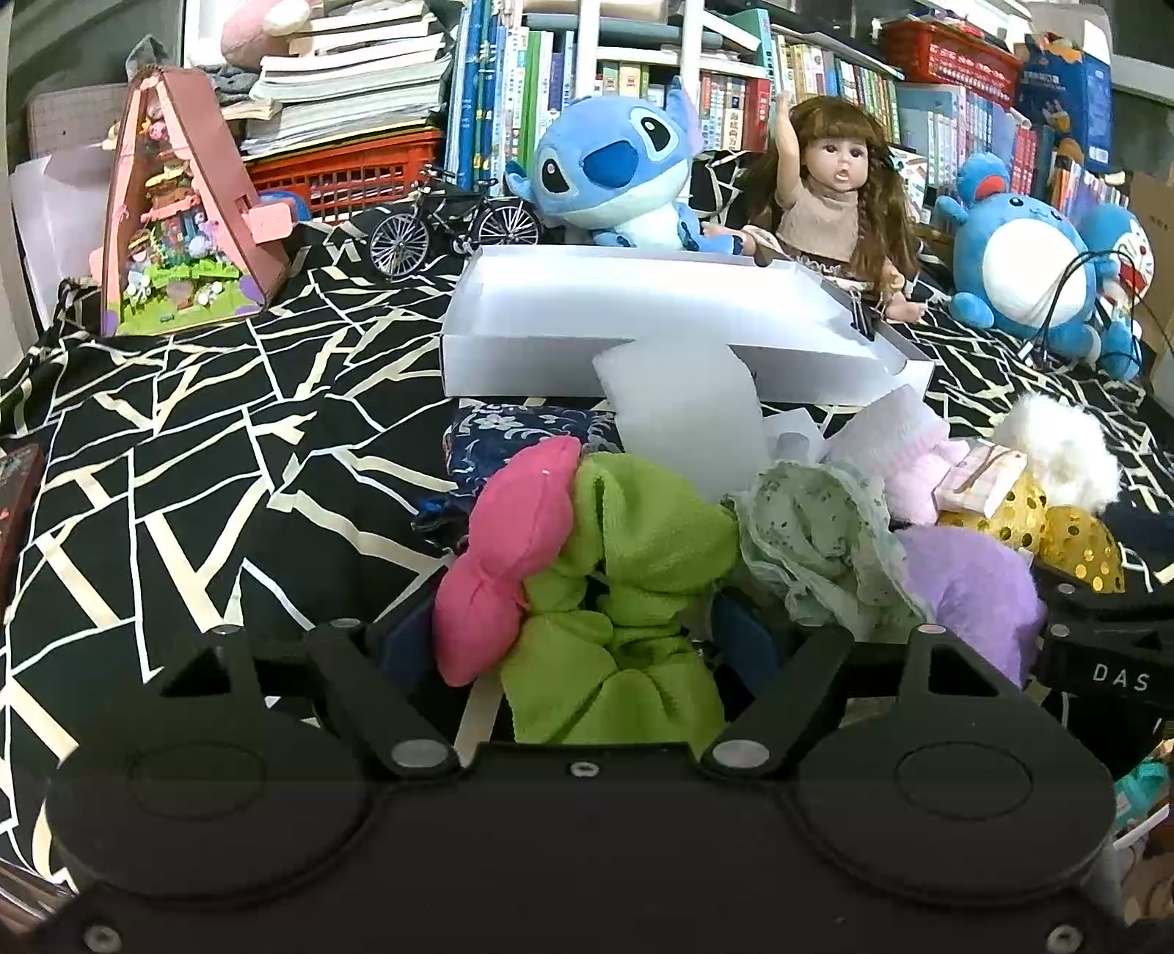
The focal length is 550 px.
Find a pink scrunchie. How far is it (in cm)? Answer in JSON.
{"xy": [523, 514], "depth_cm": 11.8}
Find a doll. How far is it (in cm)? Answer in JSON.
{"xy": [829, 190], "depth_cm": 47.6}
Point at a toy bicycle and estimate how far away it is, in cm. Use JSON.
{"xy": [462, 216], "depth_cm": 49.9}
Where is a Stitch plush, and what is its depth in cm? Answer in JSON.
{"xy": [613, 164], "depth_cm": 41.2}
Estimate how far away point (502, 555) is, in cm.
11.8
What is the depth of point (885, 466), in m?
0.202
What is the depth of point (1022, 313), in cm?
46.9
